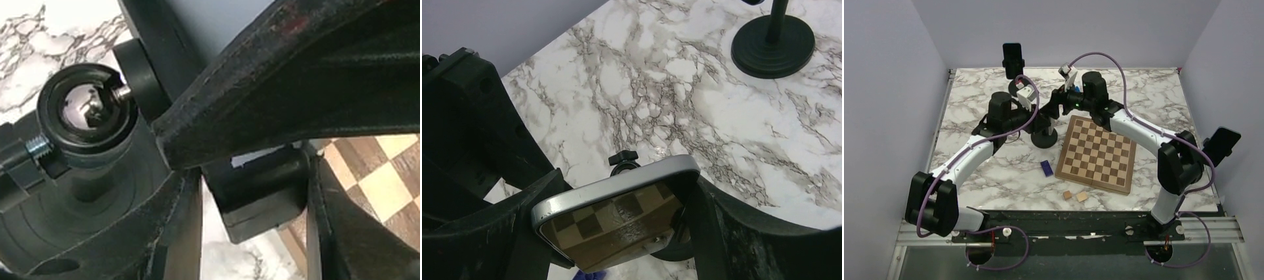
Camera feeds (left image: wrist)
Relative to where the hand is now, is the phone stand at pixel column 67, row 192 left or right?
Left for the phone stand at pixel column 67, row 192.
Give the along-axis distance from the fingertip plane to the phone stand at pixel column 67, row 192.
That'd be 2.5 inches.
